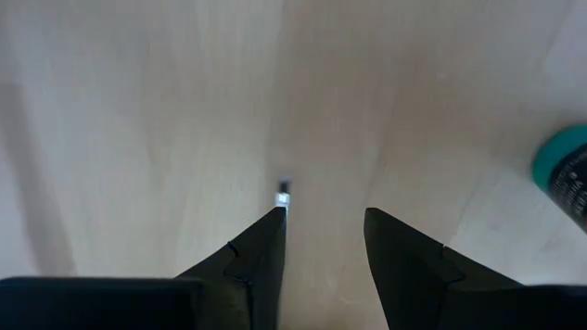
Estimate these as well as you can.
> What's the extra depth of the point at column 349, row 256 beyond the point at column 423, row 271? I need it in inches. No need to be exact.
3 in
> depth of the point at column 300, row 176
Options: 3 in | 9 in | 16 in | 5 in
5 in
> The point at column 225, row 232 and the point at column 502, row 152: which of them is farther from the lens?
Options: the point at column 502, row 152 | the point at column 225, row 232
the point at column 225, row 232
